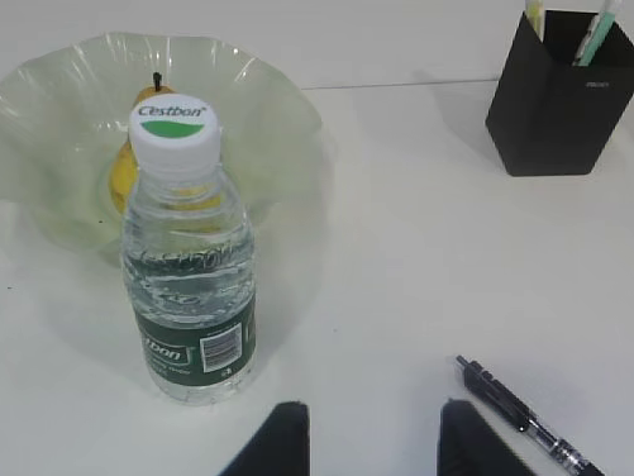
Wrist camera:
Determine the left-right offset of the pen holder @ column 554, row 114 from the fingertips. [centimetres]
13.6 centimetres right
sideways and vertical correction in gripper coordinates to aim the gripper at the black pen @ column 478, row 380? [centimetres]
6.6 centimetres right and 11.5 centimetres down
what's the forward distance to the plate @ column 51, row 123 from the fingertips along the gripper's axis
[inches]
about 13.4 inches
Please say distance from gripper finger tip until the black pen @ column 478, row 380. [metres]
about 0.262 metres
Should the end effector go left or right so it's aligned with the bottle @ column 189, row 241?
left
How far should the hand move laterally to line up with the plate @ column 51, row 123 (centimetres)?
21.9 centimetres left
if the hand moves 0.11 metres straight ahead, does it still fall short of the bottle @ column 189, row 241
yes
